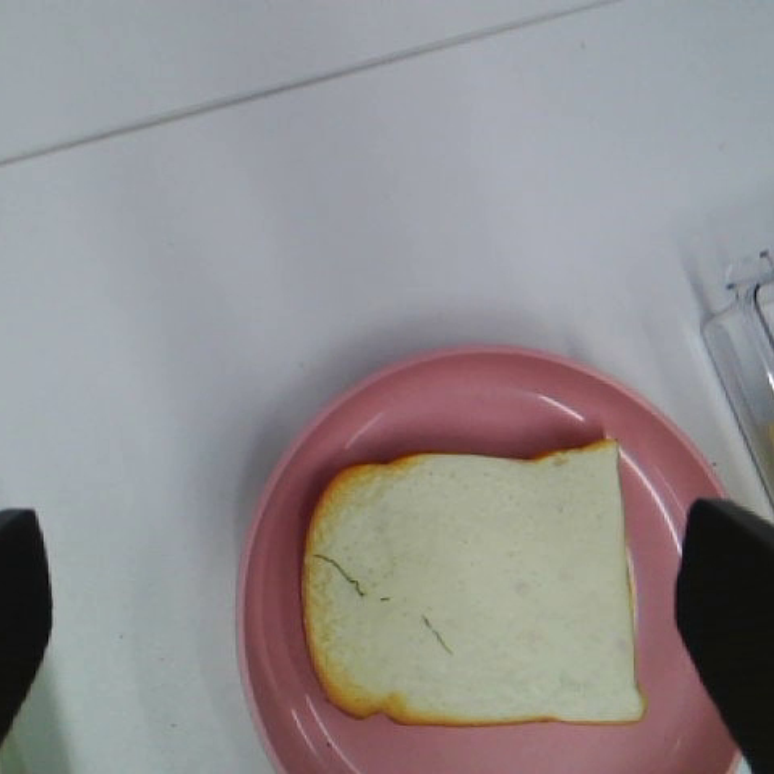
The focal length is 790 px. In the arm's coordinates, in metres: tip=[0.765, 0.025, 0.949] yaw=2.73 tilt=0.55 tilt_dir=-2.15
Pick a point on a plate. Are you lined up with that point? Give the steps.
Plate: pixel (502, 402)
Going straight down, the gripper lands at: (301, 516)
Gap right in the image ≈ 0.084 m
Gap up in the image ≈ 0.049 m
Image right, in the arm's axes = (cos(yaw), sin(yaw)) = (cos(2.73), sin(2.73)) = (-0.916, 0.400)
Image up, in the arm's axes = (-sin(yaw), cos(yaw)) = (-0.400, -0.916)
Move = gap right × image right + gap up × image up = 0.084 × (-0.916, 0.400) + 0.049 × (-0.400, -0.916) = (-0.097, -0.011) m
Goal = tip + move = (0.765, 0.025) + (-0.097, -0.011) = (0.668, 0.014) m
Length of the move = √((-0.097)² + (-0.011)²) = 0.098 m
Lined up (within 0.02 m)? 0.098 ≥ 0.02, so no
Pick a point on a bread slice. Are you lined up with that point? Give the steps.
Bread slice: pixel (466, 579)
Going straight down, the gripper lands at: (301, 516)
Gap right in the image ≈ 0.063 m
Gap up in the image ≈ -0.023 m
Image right, in the arm's axes = (cos(yaw), sin(yaw)) = (cos(2.73), sin(2.73)) = (-0.916, 0.400)
Image up, in the arm's axes = (-sin(yaw), cos(yaw)) = (-0.400, -0.916)
Move = gap right × image right + gap up × image up = 0.063 × (-0.916, 0.400) + (-0.023) × (-0.400, -0.916) = (-0.049, 0.046) m
Goal = tip + move = (0.765, 0.025) + (-0.049, 0.046) = (0.716, 0.071) m
Length of the move = √((-0.049)² + 0.046²) = 0.067 m
Lined up (within 0.02 m)? 0.067 ≥ 0.02, so no
